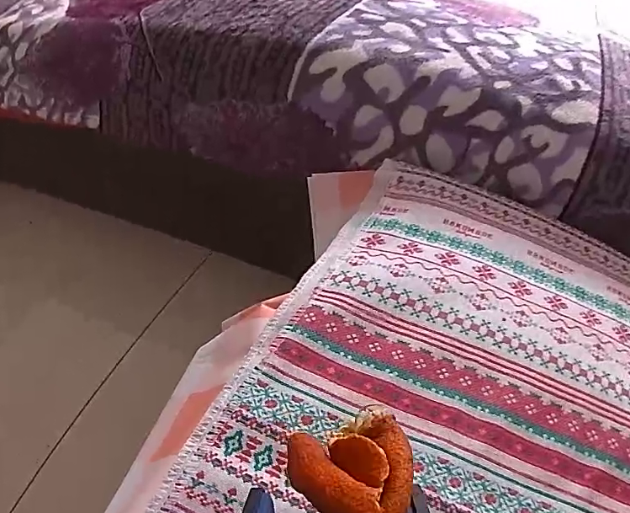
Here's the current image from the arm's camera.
For this photo, is the surface at x=437, y=470 or the surface at x=538, y=27 closer to the camera? The surface at x=437, y=470.
What's the range from the camera to the surface at x=105, y=113? A rough figure will do. Approx. 0.63 meters.
the depth at the surface at x=434, y=232? A rough figure will do. Approx. 0.40 meters.
Compare the surface at x=107, y=456 with the surface at x=495, y=253: which one is closer to the camera? The surface at x=495, y=253.
Camera distance of the surface at x=66, y=29? A rough figure will do. Approx. 0.61 meters.
